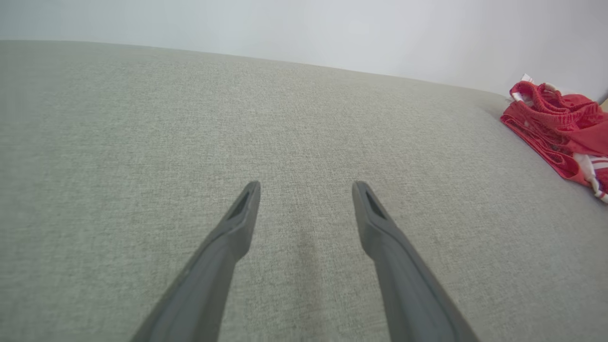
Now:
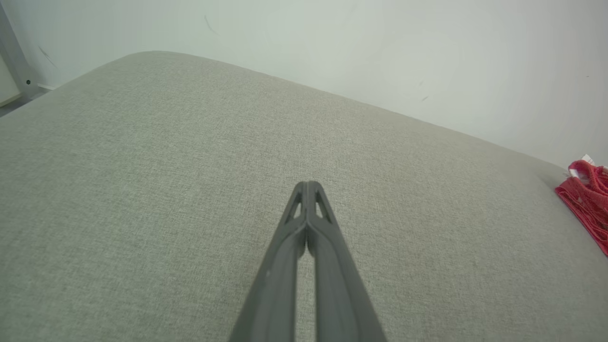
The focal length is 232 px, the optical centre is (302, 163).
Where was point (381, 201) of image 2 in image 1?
[301, 191]
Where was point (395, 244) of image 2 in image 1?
[328, 254]
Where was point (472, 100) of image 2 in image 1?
[401, 39]
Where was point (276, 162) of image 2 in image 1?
[122, 174]
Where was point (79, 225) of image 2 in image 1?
out of view
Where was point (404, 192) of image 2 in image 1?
[334, 167]
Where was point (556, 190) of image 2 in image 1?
[502, 119]
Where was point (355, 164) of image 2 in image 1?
[259, 144]
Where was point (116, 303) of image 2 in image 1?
out of view
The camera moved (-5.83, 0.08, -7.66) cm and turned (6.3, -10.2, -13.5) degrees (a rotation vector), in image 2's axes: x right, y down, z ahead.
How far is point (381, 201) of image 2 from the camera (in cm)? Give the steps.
In image 1: (301, 191)
Lens distortion: small
Without the rotation = (301, 191) rotated by (-6.3, 10.2, 13.5) degrees = (333, 222)
Parallax in x = 333 - 381 = -48 px
Pixels from centre = 333 - 302 = 31 px
Depth = (focal length × move right - pixels from centre × move ahead) / parallax = (232 × (-5.83) - 31 × (-7.66)) / (-48) = (-1352.56 - (-237.46)) / (-48) = -1115.1 / (-48) = 23.2 cm
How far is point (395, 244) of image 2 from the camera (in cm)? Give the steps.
In image 1: (328, 254)
Lens distortion: small
Without the rotation = (328, 254) rotated by (-6.3, 10.2, 13.5) degrees = (346, 297)
Parallax in y = 297 - 244 = 53 px
Pixels from centre = 297 - 163 = 134 px
Depth = (focal length × move down - pixels from centre × move ahead) / parallax = (232 × 0.08 - 134 × (-7.66)) / 53 = (18.56 - (-1026.44)) / 53 = 1045 / 53 = 19.7 cm
